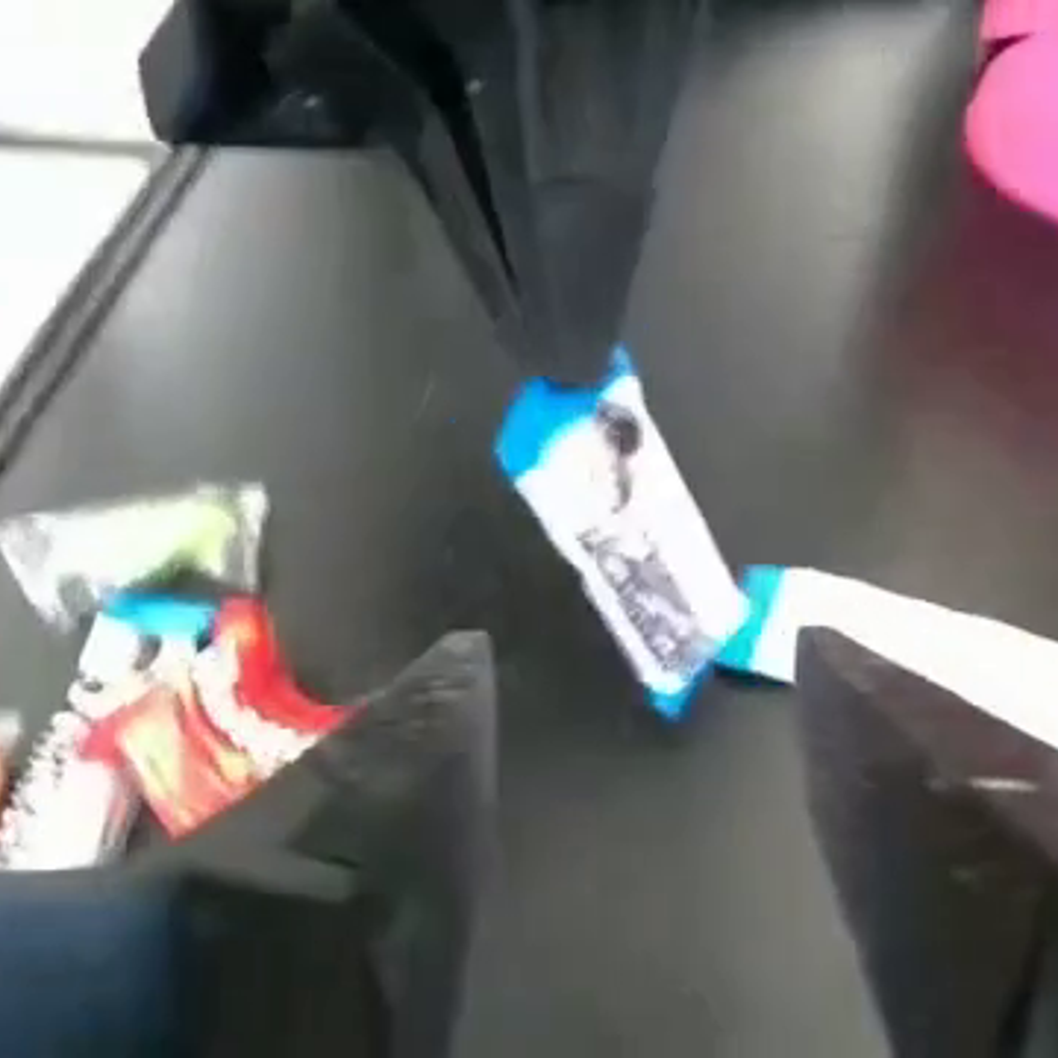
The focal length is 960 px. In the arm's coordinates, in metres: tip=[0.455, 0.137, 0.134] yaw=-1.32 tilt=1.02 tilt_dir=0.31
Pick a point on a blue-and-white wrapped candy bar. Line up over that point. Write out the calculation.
Blue-and-white wrapped candy bar: at (624, 536)
Going straight down, the gripper lands at: (643, 961)
Offset right in the image: about 0.000 m
Offset up in the image: about 0.056 m
Image right, in the arm's axes = (cos(yaw), sin(yaw)) = (cos(-1.32), sin(-1.32)) = (0.248, -0.969)
Image up, in the arm's axes = (-sin(yaw), cos(yaw)) = (0.969, 0.248)
Move = offset right * image right + offset up * image up = 0.000 * (0.248, -0.969) + 0.056 * (0.969, 0.248) = (0.054, 0.014) m
New position = tip + move = (0.455, 0.137) + (0.054, 0.014) = (0.509, 0.151) m
Length of the move = sqrt(0.054^2 + 0.014^2) = 0.056 m
Lined up before moving (within 0.02 m)? 0.056 >= 0.02, so no
